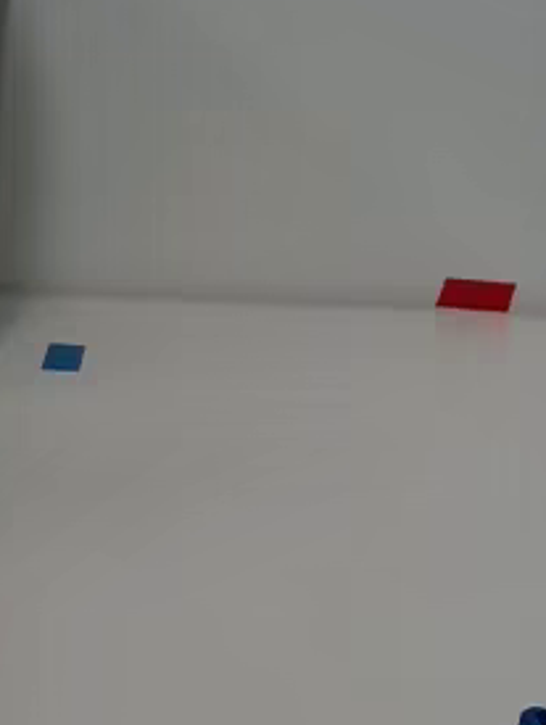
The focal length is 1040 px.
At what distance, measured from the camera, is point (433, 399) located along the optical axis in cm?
50.5

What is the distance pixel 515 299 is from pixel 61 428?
0.327 meters

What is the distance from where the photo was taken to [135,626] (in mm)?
305

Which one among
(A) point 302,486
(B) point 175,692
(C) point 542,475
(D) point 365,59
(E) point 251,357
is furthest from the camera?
(D) point 365,59

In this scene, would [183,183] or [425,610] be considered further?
[183,183]

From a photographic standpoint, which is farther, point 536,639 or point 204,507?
point 204,507

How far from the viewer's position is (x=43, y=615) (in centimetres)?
30.4

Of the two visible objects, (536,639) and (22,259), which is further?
(22,259)

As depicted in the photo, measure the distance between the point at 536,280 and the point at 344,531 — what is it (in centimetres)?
32.3

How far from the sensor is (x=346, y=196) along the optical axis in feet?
2.014

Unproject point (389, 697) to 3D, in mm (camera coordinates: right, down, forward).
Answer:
(32, 93, 288)

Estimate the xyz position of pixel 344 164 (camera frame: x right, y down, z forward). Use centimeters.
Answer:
(3.8, -11.1, 60.7)

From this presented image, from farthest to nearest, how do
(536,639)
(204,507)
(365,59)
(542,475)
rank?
(365,59)
(542,475)
(204,507)
(536,639)

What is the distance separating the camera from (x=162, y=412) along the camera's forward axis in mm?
459

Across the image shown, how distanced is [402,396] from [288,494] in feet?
0.412

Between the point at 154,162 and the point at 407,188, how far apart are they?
14.6 centimetres

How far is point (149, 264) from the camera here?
24.12 inches

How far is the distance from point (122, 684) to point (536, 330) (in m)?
0.409

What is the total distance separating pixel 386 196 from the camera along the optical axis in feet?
2.025

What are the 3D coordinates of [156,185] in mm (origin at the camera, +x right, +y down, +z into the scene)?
(-67, -100, 596)

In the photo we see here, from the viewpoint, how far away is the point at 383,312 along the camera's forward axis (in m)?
0.632

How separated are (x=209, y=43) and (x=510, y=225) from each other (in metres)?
0.205

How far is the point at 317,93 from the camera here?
589mm
